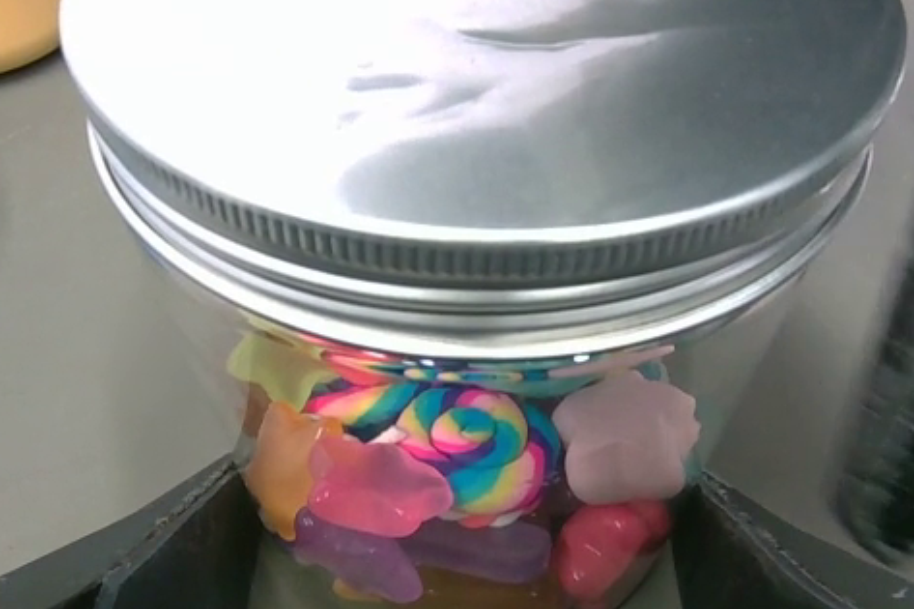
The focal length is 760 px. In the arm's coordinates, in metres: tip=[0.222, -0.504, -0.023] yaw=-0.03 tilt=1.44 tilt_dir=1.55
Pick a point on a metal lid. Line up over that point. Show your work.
Metal lid: pixel (439, 115)
Where the gripper would land: (464, 483)
Gap right in the picture ~ 0.000 m
Gap up in the picture ~ -0.008 m (measured in the arm's xy plane; from this camera angle, the point appears above the landing spot)
Picture right, in the arm's axes = (cos(yaw), sin(yaw)) = (cos(-0.03), sin(-0.03)) = (1.000, -0.030)
Picture up, in the arm's axes = (-sin(yaw), cos(yaw)) = (0.030, 1.000)
Move = gap right * picture right + gap up * picture up = 0.000 * (1.000, -0.030) + (-0.008) * (0.030, 1.000) = (0.000, -0.008) m
Target = tip + move = (0.222, -0.504) + (0.000, -0.008) = (0.222, -0.512) m
Distance to move = sqrt(0.000**2 + (-0.008)**2) = 0.008 m
Lined up to begin with (within 0.02 m)? 0.008 < 0.02, so yes
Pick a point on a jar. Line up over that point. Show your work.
Jar: pixel (482, 192)
Where the gripper would land: (464, 483)
Gap right in the picture ~ 0.004 m
Gap up in the picture ~ -0.017 m (measured in the arm's xy plane; from this camera angle, the point appears above the landing spot)
Picture right, in the arm's axes = (cos(yaw), sin(yaw)) = (cos(-0.03), sin(-0.03)) = (1.000, -0.030)
Picture up, in the arm's axes = (-sin(yaw), cos(yaw)) = (0.030, 1.000)
Move = gap right * picture right + gap up * picture up = 0.004 * (1.000, -0.030) + (-0.017) * (0.030, 1.000) = (0.003, -0.017) m
Target = tip + move = (0.222, -0.504) + (0.003, -0.017) = (0.225, -0.521) m
Distance to move = sqrt(0.003**2 + (-0.017)**2) = 0.017 m
Lined up to begin with (within 0.02 m)? 0.017 < 0.02, so yes
